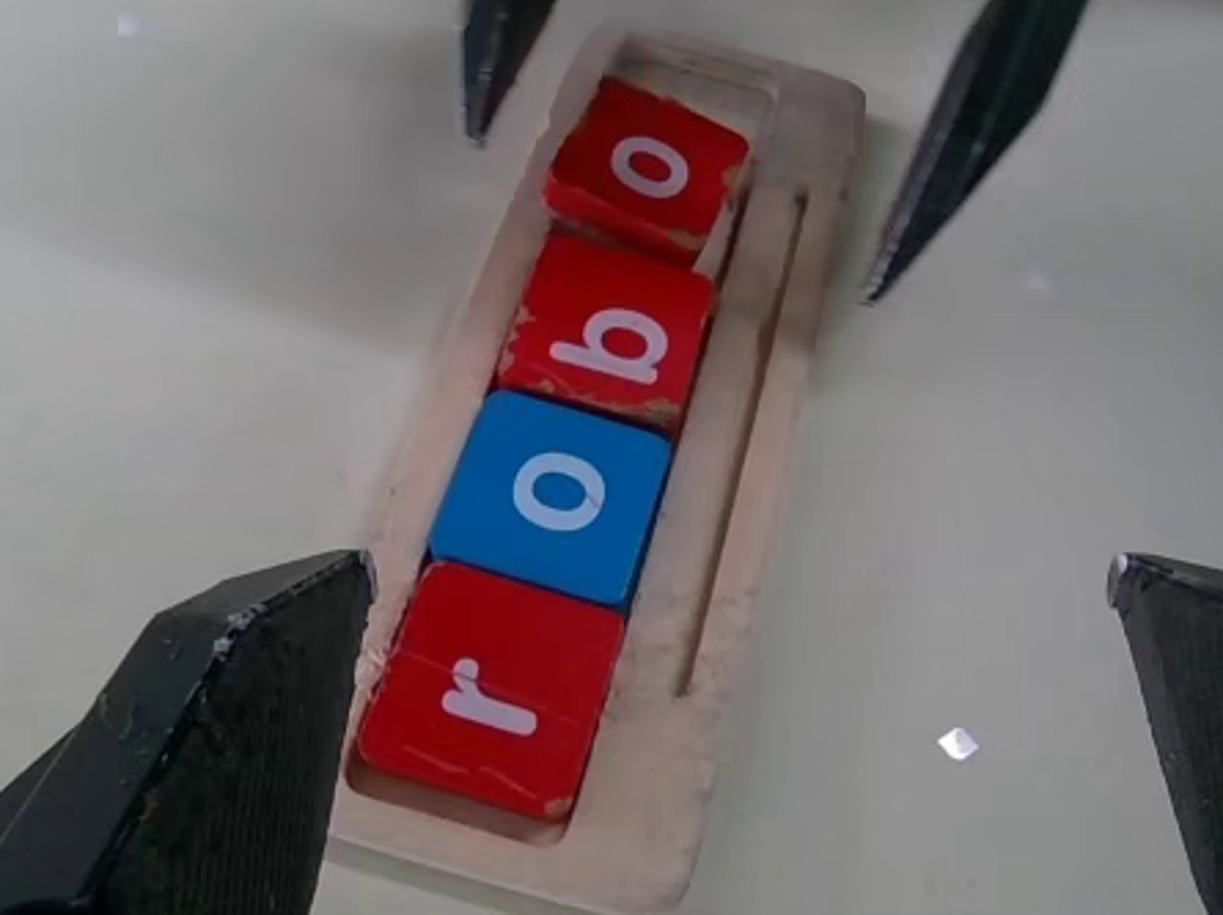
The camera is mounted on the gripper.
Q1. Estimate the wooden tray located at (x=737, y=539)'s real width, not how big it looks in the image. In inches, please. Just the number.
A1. 2.4

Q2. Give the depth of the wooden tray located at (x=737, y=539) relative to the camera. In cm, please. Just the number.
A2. 17.4

